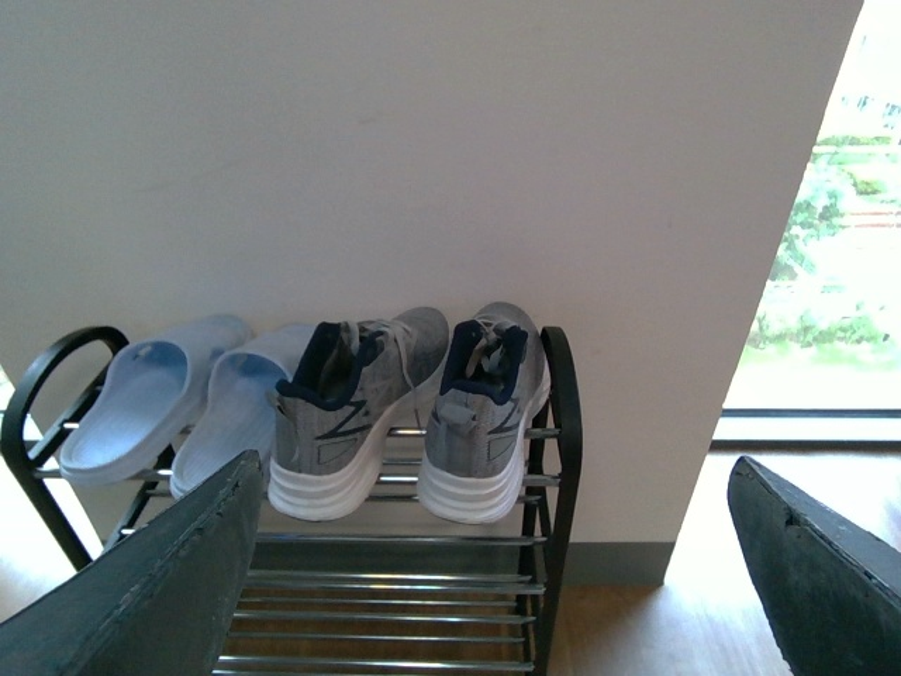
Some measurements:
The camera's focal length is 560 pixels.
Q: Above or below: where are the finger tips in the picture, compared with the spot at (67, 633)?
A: above
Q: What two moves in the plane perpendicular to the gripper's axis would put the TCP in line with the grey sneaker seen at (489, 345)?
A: 0.024 m right, then 0.171 m down
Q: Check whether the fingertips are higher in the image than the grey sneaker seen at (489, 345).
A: no
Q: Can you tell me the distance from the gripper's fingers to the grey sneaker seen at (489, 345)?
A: 0.381 m
